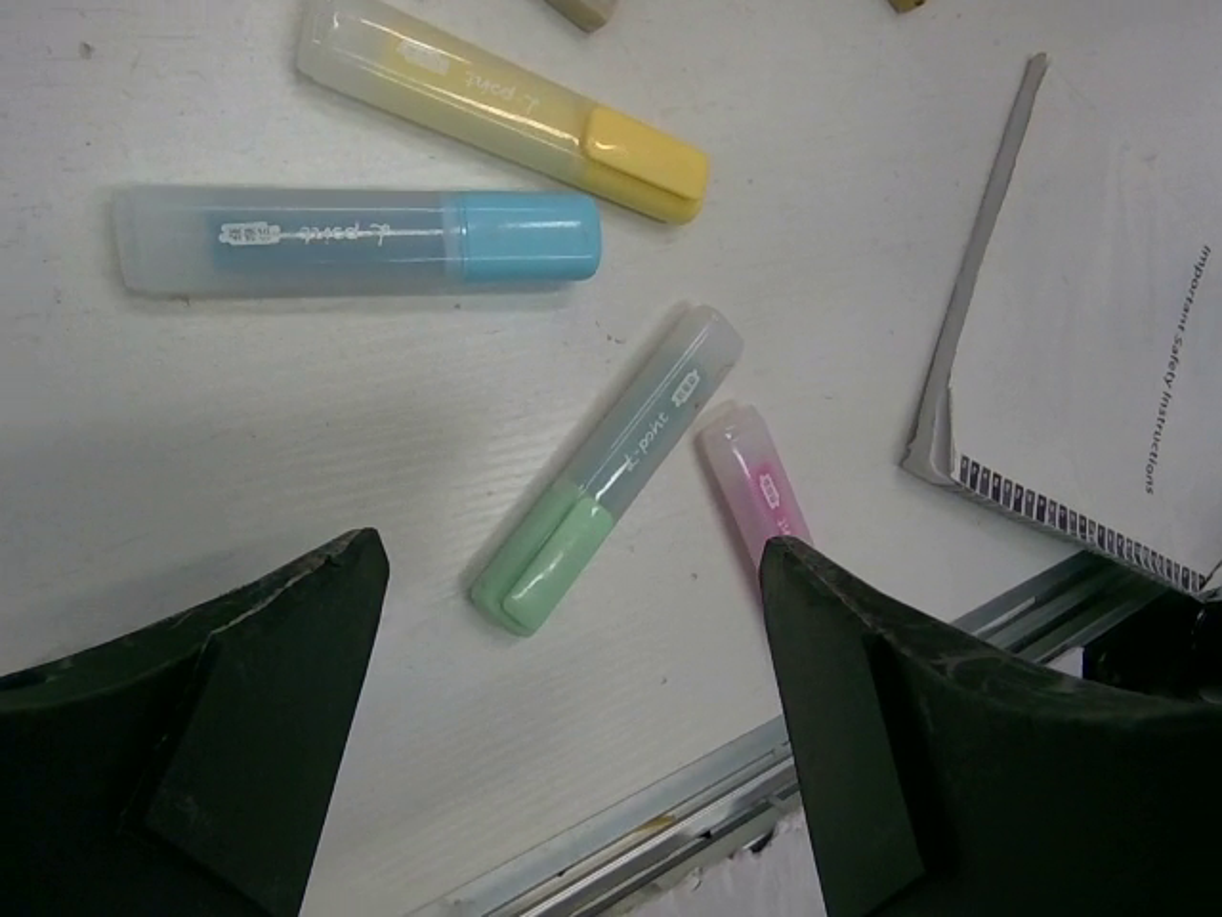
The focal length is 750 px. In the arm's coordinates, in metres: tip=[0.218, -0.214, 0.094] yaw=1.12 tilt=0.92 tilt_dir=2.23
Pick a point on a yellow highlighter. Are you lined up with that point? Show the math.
Yellow highlighter: pixel (363, 48)
Where the gripper would land, going straight down: (445, 503)
Gap right in the image ≈ -0.024 m
Gap up in the image ≈ 0.116 m
Image right, in the arm's axes = (cos(yaw), sin(yaw)) = (cos(1.12), sin(1.12)) = (0.436, 0.900)
Image up, in the arm's axes = (-sin(yaw), cos(yaw)) = (-0.900, 0.436)
Move = gap right · image right + gap up · image up = -0.024 · (0.436, 0.900) + 0.116 · (-0.900, 0.436) = (-0.115, 0.029) m
New position = tip + move = (0.218, -0.214) + (-0.115, 0.029) = (0.103, -0.185) m
Length of the move = √((-0.115)² + 0.029²) = 0.119 m
Lined up (within 0.02 m)? 0.119 ≥ 0.02, so no
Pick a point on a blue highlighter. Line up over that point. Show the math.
Blue highlighter: pixel (188, 239)
Where the gripper would land, going straight down: (445, 503)
Gap right in the image ≈ -0.064 m
Gap up in the image ≈ 0.066 m
Image right, in the arm's axes = (cos(yaw), sin(yaw)) = (cos(1.12), sin(1.12)) = (0.436, 0.900)
Image up, in the arm's axes = (-sin(yaw), cos(yaw)) = (-0.900, 0.436)
Move = gap right · image right + gap up · image up = -0.064 · (0.436, 0.900) + 0.066 · (-0.900, 0.436) = (-0.087, -0.029) m
New position = tip + move = (0.218, -0.214) + (-0.087, -0.029) = (0.131, -0.243) m
Length of the move = √((-0.087)² + (-0.029)²) = 0.092 m
Already lined up (within 0.02 m)? 0.092 ≥ 0.02, so no
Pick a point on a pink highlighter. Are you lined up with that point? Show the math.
Pink highlighter: pixel (739, 449)
Where the gripper would land, going straight down: (445, 503)
Gap right in the image ≈ 0.097 m
Gap up in the image ≈ 0.014 m
Image right, in the arm's axes = (cos(yaw), sin(yaw)) = (cos(1.12), sin(1.12)) = (0.436, 0.900)
Image up, in the arm's axes = (-sin(yaw), cos(yaw)) = (-0.900, 0.436)
Move = gap right · image right + gap up · image up = 0.097 · (0.436, 0.900) + 0.014 · (-0.900, 0.436) = (0.030, 0.093) m
New position = tip + move = (0.218, -0.214) + (0.030, 0.093) = (0.248, -0.121) m
Length of the move = √(0.030² + 0.093²) = 0.098 m
Lined up (within 0.02 m)? 0.098 ≥ 0.02, so no
